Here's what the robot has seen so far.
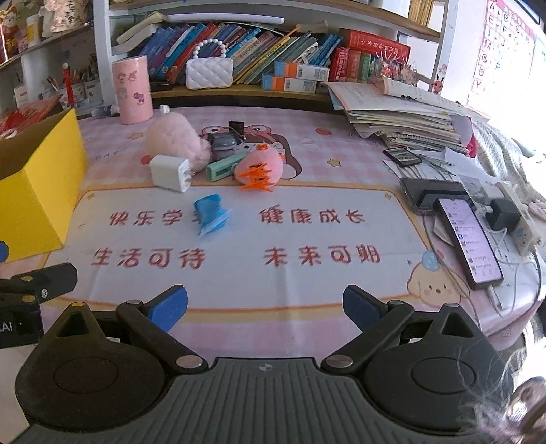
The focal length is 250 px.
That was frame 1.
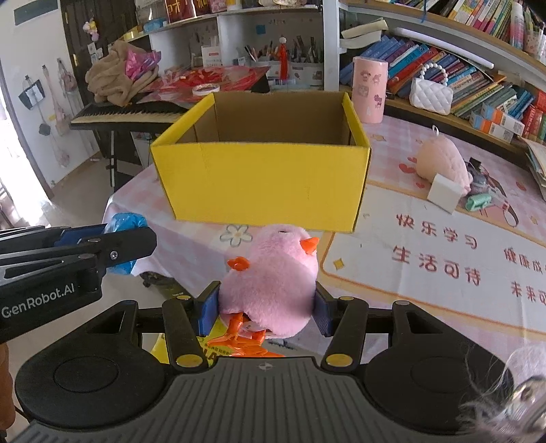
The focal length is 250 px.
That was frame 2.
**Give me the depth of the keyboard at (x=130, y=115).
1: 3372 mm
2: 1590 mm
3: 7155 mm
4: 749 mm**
4

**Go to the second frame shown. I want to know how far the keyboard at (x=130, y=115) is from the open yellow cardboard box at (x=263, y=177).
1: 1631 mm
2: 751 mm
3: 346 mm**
2

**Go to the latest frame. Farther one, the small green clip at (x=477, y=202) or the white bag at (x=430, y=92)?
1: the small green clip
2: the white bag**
2

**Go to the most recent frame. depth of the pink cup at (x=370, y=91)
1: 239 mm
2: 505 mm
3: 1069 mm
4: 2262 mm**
2

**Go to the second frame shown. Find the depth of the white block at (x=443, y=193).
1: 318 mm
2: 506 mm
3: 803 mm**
1

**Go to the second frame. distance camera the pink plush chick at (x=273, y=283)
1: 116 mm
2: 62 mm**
1

